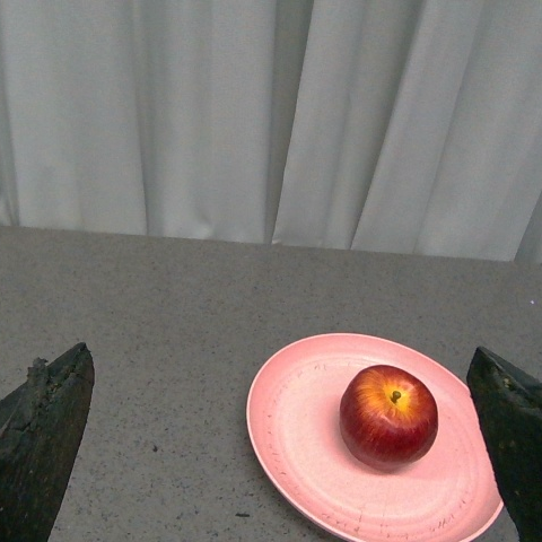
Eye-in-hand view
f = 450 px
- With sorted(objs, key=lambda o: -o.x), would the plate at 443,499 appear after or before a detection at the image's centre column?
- Before
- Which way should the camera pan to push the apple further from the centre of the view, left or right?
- Left
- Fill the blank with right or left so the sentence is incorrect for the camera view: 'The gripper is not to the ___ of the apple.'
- Left
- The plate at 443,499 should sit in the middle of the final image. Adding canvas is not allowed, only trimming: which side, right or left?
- Left
